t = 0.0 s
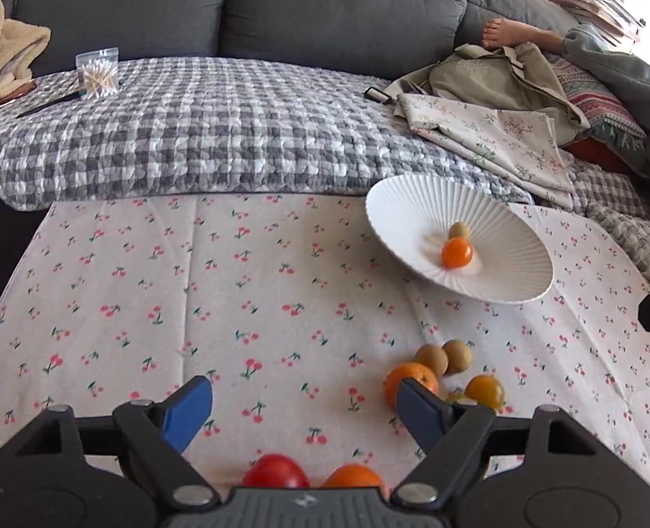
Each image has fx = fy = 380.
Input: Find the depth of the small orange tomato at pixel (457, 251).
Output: Approximately 374 millimetres
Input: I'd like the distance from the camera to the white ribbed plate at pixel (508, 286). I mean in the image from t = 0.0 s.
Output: Approximately 354 millimetres
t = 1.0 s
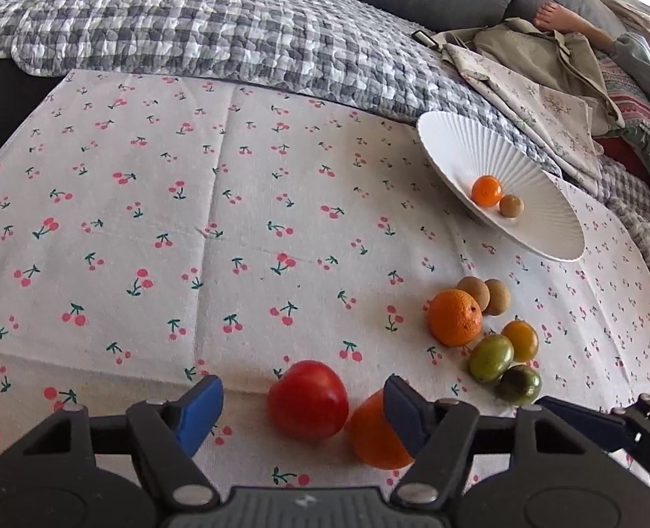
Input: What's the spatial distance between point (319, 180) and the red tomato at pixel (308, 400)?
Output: Approximately 193 millimetres
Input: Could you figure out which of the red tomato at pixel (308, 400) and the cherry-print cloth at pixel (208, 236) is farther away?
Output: The cherry-print cloth
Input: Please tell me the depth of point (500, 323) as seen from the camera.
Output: Approximately 275 millimetres
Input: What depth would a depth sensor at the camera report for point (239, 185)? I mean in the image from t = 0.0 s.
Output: Approximately 423 millimetres
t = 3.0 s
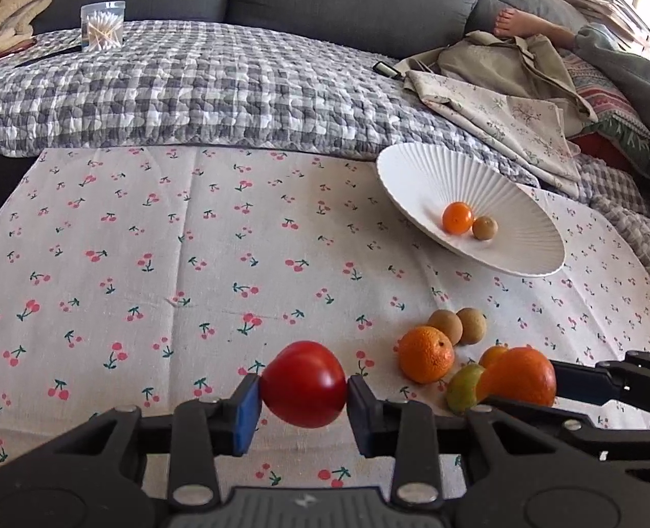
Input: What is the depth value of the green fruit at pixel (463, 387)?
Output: Approximately 219 millimetres
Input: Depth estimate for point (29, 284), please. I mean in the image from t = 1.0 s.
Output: Approximately 168 millimetres
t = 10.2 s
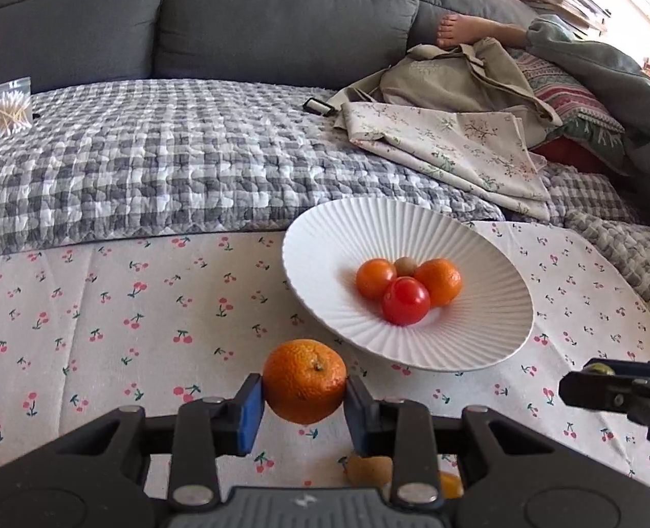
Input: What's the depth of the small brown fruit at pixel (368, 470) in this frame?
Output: Approximately 184 millimetres
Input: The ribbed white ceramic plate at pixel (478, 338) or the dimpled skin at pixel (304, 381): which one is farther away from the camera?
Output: The ribbed white ceramic plate
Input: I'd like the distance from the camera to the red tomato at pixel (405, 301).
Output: Approximately 285 millimetres
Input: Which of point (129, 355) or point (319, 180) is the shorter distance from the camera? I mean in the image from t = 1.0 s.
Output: Point (129, 355)
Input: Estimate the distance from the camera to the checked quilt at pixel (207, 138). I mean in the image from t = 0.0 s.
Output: Approximately 424 millimetres
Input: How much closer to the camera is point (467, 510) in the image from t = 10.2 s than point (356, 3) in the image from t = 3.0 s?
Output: 685 millimetres
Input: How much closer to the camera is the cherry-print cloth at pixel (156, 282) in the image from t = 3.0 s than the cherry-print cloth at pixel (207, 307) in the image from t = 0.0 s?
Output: 55 millimetres
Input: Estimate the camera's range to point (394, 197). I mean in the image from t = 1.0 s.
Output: Approximately 322 millimetres
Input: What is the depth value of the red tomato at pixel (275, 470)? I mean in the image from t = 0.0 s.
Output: Approximately 184 millimetres
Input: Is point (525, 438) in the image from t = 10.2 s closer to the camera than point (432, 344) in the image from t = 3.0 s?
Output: Yes
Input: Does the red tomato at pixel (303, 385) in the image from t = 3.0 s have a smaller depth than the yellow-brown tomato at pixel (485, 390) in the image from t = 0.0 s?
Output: Yes
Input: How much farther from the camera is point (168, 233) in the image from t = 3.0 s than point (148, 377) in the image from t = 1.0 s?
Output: 119 millimetres
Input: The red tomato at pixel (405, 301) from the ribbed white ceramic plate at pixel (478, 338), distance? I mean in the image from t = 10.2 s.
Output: Approximately 65 millimetres
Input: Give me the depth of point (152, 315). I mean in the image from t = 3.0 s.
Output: Approximately 228 millimetres
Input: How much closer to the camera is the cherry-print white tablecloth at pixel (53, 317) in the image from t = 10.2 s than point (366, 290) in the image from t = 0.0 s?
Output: 97 millimetres
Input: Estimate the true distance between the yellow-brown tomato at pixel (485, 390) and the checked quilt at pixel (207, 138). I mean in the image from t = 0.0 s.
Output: Approximately 395 millimetres
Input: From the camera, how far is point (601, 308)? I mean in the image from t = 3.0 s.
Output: Approximately 363 millimetres
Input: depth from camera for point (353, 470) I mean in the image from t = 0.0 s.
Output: Approximately 189 millimetres
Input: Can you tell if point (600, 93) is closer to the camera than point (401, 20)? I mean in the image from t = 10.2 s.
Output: Yes
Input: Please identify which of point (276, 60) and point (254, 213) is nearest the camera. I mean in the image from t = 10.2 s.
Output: Point (254, 213)
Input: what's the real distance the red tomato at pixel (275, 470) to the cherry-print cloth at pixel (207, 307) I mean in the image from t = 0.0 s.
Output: Approximately 157 millimetres
